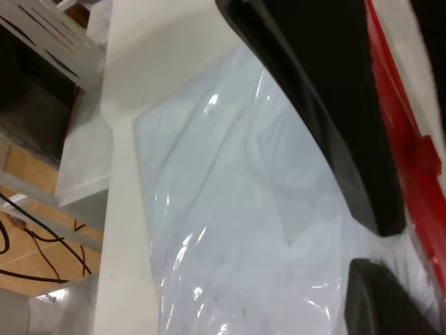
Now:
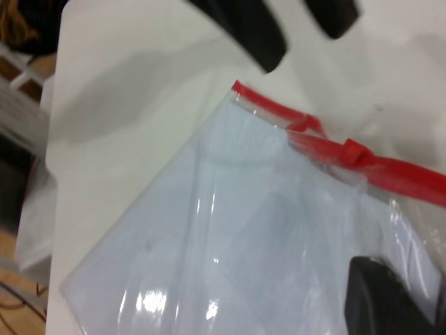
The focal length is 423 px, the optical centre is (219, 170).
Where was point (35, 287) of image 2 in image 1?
[72, 223]
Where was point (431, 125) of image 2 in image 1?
out of view
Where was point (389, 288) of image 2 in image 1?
on the gripper
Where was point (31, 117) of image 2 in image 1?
[77, 46]
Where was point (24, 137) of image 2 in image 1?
[69, 67]
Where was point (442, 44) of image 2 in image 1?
out of view
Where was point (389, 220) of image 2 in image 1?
out of view
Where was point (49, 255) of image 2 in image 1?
[90, 194]
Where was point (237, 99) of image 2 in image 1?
hidden
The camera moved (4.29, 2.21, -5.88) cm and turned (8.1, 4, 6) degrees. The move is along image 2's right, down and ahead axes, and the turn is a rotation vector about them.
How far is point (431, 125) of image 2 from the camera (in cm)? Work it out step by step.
In image 1: out of view, so can't triangulate
Estimated depth ≈ 25.0 cm
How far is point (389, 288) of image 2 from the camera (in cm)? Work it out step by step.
In image 1: it moves with the camera, so can't triangulate
Estimated depth ≈ 10.3 cm
